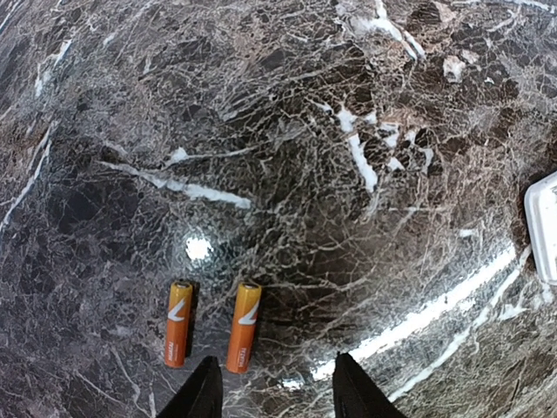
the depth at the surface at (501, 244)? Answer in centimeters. 11.8
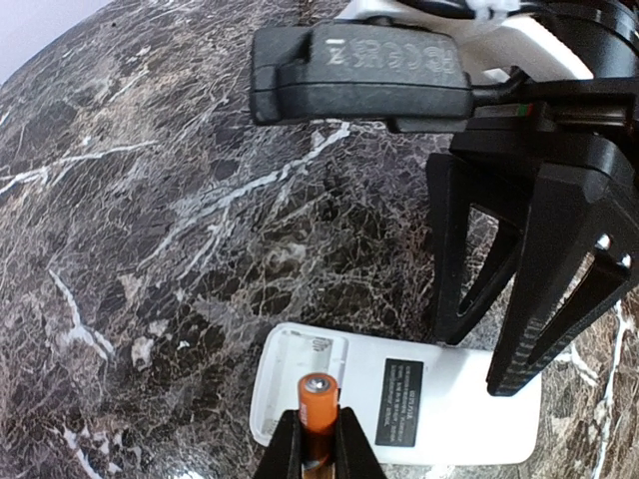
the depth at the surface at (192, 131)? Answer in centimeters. 20.7
